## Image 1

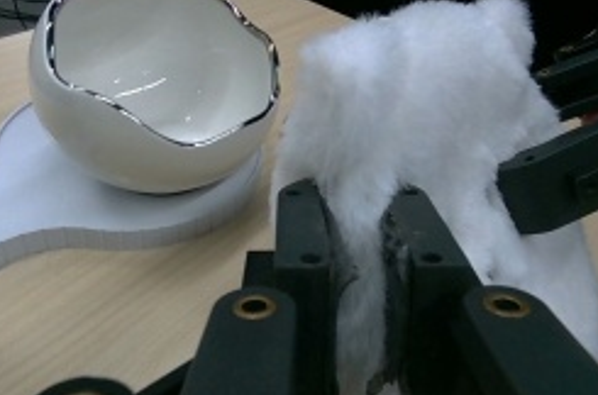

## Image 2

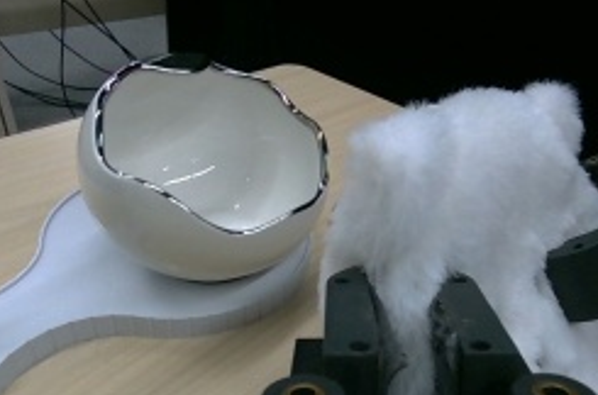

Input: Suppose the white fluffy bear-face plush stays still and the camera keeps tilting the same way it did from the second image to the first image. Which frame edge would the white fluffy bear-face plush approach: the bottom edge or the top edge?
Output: the top edge
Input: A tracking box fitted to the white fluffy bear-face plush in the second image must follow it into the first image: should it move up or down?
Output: up
